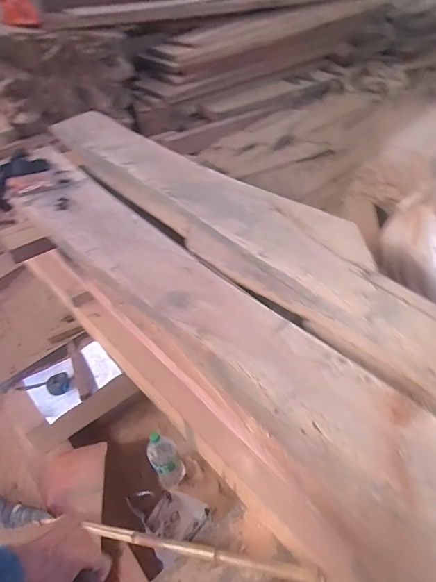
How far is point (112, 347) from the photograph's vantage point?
1499 mm

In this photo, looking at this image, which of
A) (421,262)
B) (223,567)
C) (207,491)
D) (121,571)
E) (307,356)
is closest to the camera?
(307,356)

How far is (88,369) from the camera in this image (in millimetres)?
1400

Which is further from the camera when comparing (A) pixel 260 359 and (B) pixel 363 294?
(B) pixel 363 294

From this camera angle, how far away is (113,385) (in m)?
1.410

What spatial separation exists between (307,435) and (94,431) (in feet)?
3.192

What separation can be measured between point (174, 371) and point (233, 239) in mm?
457

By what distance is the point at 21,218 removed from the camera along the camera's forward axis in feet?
4.915

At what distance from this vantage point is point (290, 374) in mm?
830

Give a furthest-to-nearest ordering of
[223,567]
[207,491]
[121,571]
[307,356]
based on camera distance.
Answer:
[207,491] > [121,571] > [223,567] > [307,356]

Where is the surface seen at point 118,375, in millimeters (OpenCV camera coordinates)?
(-366, 310, 1435)

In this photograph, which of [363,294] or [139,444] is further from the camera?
[139,444]

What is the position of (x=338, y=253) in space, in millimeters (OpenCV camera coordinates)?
(348, -107, 1128)

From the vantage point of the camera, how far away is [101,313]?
4.842ft

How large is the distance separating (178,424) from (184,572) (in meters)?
0.396

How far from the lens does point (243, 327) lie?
0.933 meters

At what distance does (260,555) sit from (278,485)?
0.173 m

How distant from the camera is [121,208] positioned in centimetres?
135.7

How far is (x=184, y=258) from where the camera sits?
116.9 centimetres

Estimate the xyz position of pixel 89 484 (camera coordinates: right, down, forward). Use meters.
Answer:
(-0.405, 0.608, 1.228)

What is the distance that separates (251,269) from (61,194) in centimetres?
81.0

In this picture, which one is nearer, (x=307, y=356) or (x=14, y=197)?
(x=307, y=356)

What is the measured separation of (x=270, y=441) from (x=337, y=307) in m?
0.371
